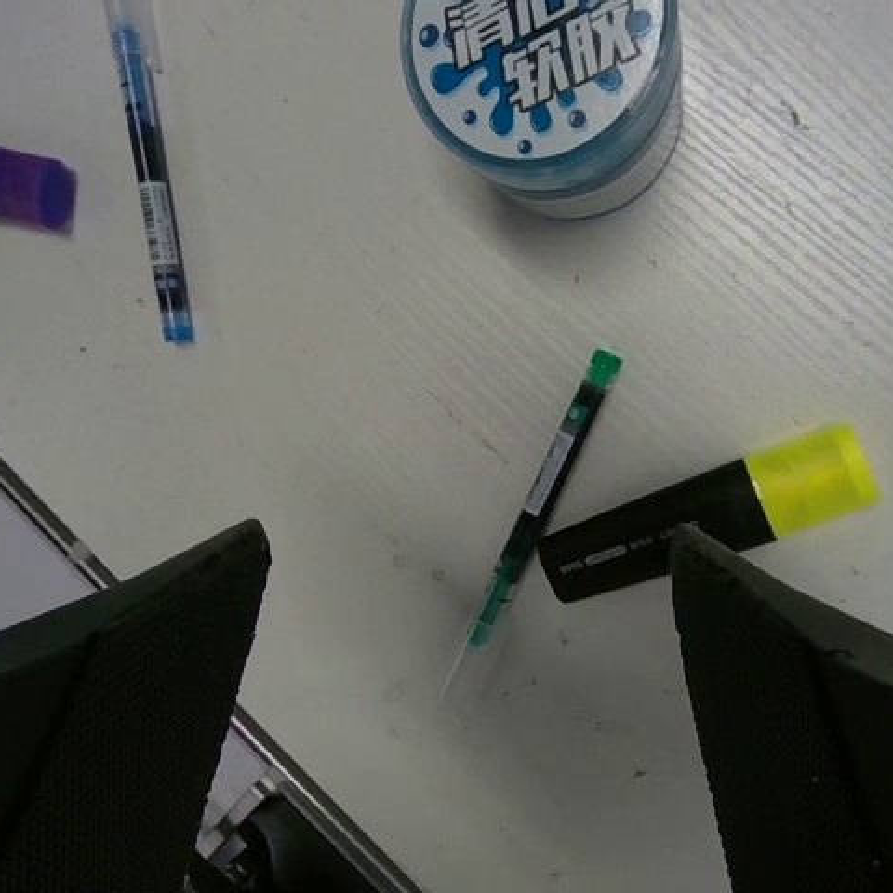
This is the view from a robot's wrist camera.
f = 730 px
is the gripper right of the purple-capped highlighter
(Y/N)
Y
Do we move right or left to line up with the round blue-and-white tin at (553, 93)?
right
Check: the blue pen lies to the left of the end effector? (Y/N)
Y
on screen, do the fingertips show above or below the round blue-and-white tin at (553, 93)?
below
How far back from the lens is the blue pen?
roughly 10 inches
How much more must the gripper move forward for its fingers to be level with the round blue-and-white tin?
roughly 3 inches
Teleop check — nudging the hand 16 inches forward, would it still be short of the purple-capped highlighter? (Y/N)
N
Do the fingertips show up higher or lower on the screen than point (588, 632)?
higher
